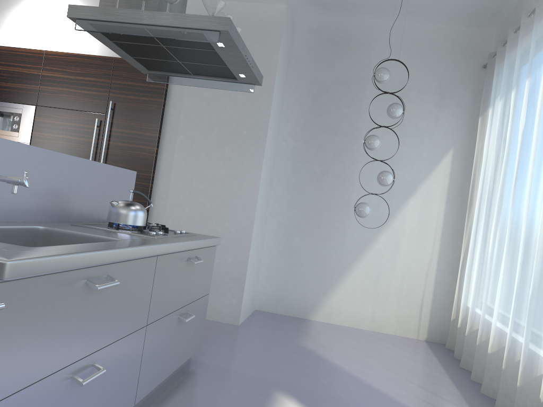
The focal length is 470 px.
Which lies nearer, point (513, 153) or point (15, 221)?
point (15, 221)

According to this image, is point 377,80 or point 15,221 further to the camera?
point 377,80

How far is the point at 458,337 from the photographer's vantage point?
177 inches

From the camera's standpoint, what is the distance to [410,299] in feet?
17.0

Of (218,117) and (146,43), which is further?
(218,117)

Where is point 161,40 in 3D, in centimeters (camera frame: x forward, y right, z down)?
(273, -64, -95)

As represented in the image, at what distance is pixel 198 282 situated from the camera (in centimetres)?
312

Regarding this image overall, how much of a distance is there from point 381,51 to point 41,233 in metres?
4.29

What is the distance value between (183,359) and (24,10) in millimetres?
4309

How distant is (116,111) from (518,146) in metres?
3.73

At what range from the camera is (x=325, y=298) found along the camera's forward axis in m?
5.34

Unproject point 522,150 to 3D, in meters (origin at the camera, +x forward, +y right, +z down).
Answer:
(3.55, 1.89, -0.40)

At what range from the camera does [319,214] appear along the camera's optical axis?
17.7 ft

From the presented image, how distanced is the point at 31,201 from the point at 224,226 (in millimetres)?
2383

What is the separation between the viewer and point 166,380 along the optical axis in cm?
295

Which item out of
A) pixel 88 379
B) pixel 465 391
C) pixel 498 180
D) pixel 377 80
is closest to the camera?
pixel 88 379

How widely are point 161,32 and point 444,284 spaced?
4.05 metres

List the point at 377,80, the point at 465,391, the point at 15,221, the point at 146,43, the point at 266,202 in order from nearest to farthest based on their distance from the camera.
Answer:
1. the point at 15,221
2. the point at 146,43
3. the point at 465,391
4. the point at 377,80
5. the point at 266,202

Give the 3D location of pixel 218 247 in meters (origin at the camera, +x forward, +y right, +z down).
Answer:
(4.67, -0.52, 0.43)

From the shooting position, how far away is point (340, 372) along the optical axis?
3632 millimetres

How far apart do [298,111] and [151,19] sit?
10.4ft

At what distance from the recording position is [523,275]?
3.20 m

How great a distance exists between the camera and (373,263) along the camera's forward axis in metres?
5.27
